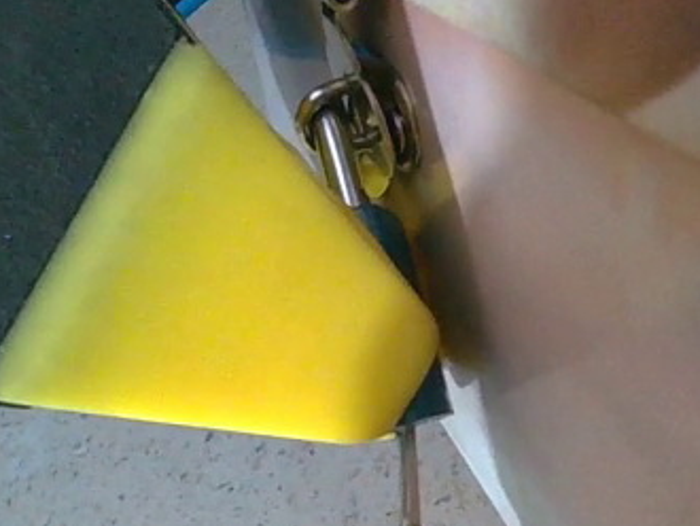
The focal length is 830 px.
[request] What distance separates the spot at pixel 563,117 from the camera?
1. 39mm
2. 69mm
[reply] 2
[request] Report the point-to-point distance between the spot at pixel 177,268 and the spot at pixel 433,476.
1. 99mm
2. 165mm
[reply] 2
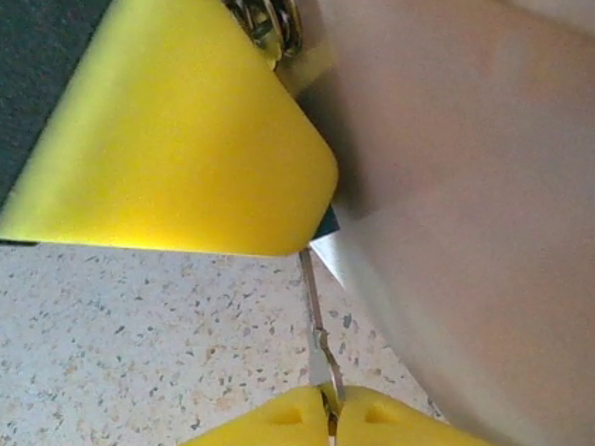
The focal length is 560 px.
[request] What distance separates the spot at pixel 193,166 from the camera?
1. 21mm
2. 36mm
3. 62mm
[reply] 3
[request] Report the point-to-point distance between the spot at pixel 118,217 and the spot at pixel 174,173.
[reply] 8mm
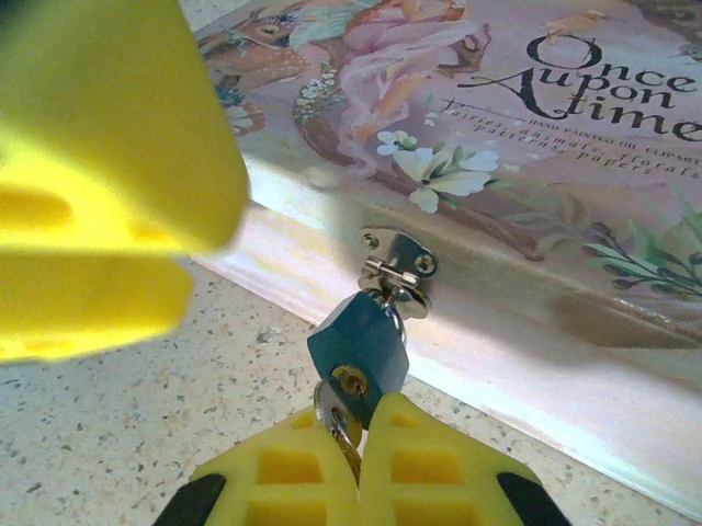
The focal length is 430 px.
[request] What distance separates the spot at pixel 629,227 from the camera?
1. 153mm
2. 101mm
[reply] 2
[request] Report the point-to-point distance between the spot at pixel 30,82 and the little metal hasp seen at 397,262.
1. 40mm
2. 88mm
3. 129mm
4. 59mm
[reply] 2
